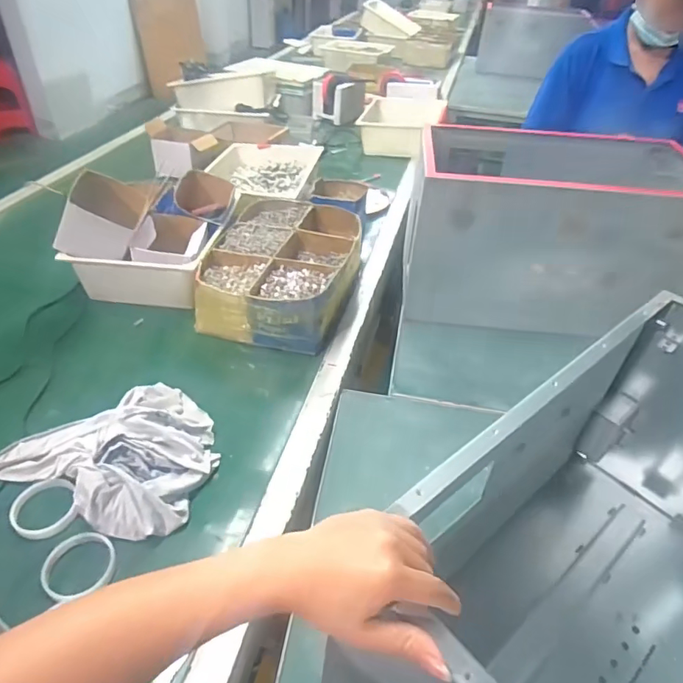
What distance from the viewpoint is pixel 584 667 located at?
0.580 m

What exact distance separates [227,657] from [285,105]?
194.3 centimetres

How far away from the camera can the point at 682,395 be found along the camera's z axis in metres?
0.690

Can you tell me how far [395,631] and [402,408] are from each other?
587mm

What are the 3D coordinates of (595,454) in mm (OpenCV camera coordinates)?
(358, 159, 729)

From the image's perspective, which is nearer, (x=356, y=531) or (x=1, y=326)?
(x=356, y=531)

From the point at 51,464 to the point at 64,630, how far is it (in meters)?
0.523

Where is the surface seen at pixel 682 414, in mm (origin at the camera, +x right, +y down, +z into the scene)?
(462, 99, 703)

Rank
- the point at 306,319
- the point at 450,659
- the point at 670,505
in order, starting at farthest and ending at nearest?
the point at 306,319 > the point at 670,505 > the point at 450,659

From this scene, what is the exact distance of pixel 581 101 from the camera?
1.240 metres

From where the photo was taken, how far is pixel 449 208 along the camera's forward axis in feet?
2.963

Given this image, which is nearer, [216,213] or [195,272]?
[195,272]

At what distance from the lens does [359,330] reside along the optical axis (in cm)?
101.1

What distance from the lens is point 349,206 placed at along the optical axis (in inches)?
48.80

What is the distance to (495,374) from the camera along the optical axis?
0.927 m

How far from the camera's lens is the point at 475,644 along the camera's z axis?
0.578 meters

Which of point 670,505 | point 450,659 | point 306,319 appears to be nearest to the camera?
point 450,659

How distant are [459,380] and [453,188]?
33.6cm

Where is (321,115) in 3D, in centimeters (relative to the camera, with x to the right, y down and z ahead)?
(-8.0, -91.3, 207.0)

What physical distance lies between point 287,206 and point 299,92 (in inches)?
41.25

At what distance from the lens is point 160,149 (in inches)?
59.13

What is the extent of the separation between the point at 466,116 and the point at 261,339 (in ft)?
6.217
